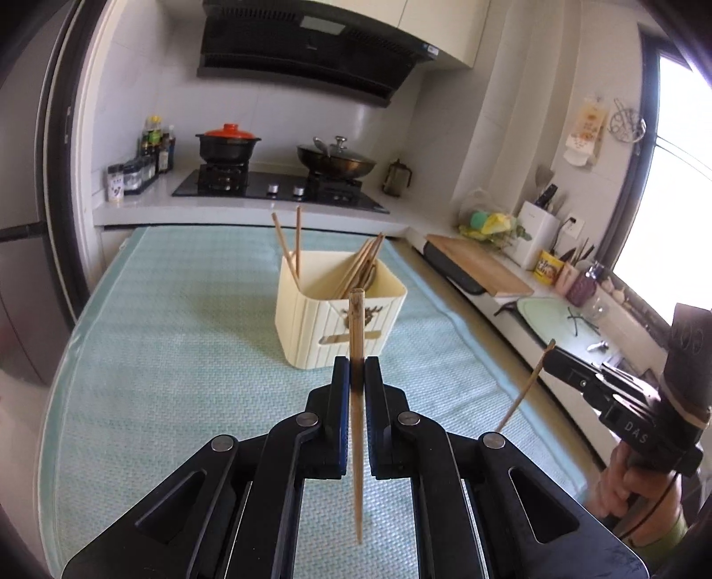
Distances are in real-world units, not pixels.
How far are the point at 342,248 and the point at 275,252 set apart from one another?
18.9 cm

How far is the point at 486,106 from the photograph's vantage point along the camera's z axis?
0.794 meters

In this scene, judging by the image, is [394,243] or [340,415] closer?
[340,415]

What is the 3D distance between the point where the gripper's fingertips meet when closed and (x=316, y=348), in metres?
0.235

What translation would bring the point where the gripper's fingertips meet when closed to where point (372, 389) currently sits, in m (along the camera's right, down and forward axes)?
(0.007, -0.001, -0.036)

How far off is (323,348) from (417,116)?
1.297m

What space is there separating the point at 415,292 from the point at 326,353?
0.344 m

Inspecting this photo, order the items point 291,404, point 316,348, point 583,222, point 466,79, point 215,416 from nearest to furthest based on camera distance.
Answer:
point 215,416 < point 291,404 < point 316,348 < point 583,222 < point 466,79

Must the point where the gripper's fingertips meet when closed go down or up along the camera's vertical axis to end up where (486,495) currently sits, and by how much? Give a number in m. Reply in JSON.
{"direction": "down", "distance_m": 0.017}

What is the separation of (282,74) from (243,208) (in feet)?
2.231

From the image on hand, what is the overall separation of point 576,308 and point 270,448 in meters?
1.063

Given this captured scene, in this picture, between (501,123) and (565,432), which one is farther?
(501,123)

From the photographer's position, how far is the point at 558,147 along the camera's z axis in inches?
31.05

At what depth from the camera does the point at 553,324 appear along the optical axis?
0.547m

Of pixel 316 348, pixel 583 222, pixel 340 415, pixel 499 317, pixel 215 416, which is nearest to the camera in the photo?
pixel 340 415

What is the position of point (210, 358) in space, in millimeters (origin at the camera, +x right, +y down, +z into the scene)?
(-202, 90, 344)

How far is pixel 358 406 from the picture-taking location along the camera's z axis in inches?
4.42

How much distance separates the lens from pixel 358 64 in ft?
2.743

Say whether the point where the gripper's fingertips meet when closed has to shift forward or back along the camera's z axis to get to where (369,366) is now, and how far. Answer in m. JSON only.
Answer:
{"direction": "back", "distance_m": 0.019}

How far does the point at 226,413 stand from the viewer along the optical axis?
28.4cm

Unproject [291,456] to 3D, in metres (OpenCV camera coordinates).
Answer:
(-0.016, 0.042, 0.062)

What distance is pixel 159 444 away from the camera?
0.217m

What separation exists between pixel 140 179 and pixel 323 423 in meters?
0.977

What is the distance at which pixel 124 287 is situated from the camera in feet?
1.280

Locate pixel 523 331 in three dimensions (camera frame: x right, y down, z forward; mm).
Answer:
(365, 79, 509)

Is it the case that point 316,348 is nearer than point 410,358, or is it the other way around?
point 316,348

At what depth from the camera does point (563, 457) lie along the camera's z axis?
31.1 cm
